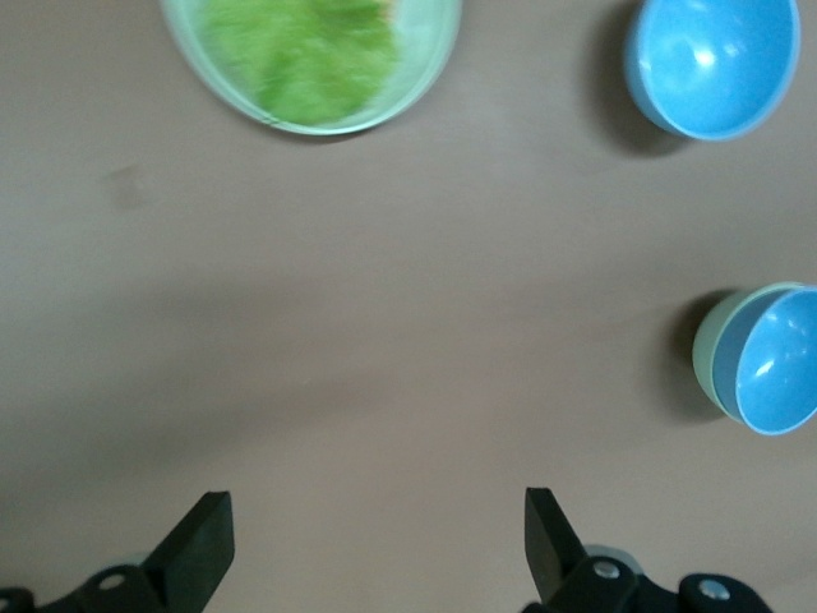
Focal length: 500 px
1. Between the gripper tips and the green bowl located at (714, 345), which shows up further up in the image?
the green bowl located at (714, 345)
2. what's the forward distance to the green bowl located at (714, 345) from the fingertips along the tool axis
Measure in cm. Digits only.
26.8
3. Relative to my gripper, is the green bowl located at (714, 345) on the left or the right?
right
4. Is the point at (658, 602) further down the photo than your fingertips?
yes
